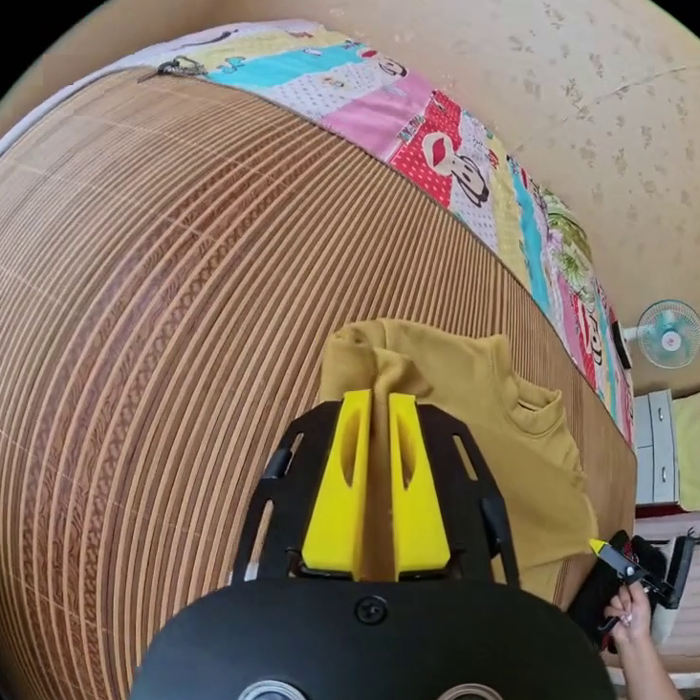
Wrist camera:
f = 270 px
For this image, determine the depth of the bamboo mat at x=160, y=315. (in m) Looks like 0.147 m.
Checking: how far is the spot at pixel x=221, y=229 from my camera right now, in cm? Maybe 18.3 cm.
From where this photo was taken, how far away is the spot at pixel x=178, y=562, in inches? Roughly 4.1 in from the viewpoint.
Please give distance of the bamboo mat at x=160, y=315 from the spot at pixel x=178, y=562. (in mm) It comes to 145 mm.
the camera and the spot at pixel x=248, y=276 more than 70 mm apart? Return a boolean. true
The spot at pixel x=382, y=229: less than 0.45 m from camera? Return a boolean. true
